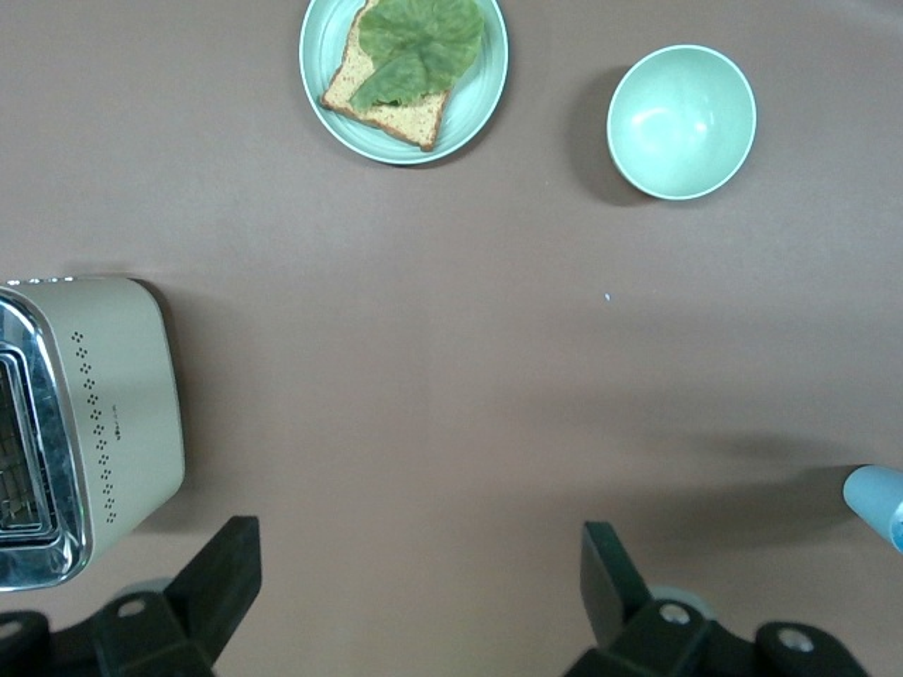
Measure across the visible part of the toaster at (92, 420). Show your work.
Real span ≈ 25.2 cm
Edge pixels: (92, 278), (92, 560)
Span in pixels = 560 - 278 = 282 px
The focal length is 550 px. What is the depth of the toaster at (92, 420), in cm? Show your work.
Distance from the camera = focal length · real span / span in pixels = 550 · 25.2 / 282 = 49.1 cm
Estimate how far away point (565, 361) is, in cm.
58.5
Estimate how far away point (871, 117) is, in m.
0.54
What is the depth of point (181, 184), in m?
0.56
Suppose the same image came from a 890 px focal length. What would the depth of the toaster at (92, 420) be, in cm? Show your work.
Distance from the camera = focal length · real span / span in pixels = 890 · 25.2 / 282 = 79.5 cm
